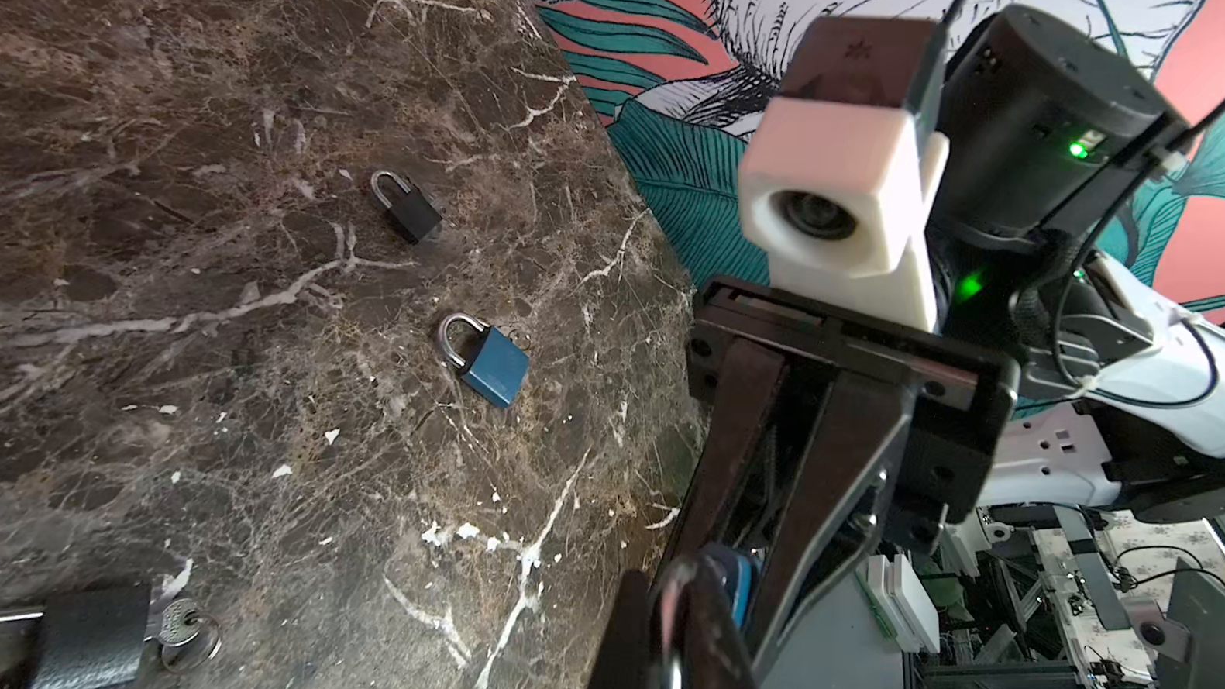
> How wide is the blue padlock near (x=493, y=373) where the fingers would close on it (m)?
about 0.041 metres
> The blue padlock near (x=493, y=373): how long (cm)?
about 7.0 centimetres
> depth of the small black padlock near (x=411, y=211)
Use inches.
about 14.6 inches
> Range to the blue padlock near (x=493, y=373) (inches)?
about 14.7 inches
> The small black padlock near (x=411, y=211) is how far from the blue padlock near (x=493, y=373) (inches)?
about 4.8 inches
